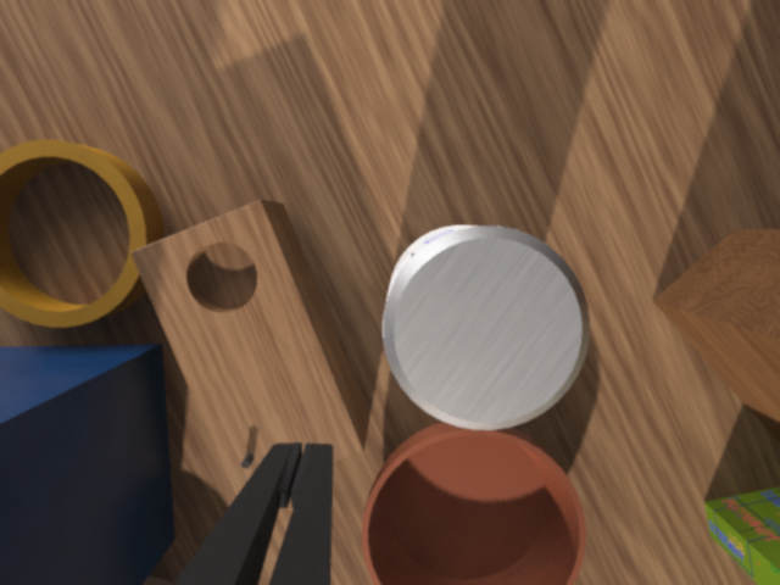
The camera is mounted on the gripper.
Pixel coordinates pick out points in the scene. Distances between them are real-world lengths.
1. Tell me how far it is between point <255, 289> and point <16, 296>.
about 126 millimetres
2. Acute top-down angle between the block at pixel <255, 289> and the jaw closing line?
about 68 deg
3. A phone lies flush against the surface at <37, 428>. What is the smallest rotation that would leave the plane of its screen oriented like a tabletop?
about 90 deg
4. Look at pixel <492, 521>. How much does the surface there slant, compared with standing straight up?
about 90 deg
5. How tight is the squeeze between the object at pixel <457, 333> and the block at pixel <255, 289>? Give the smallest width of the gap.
about 31 millimetres
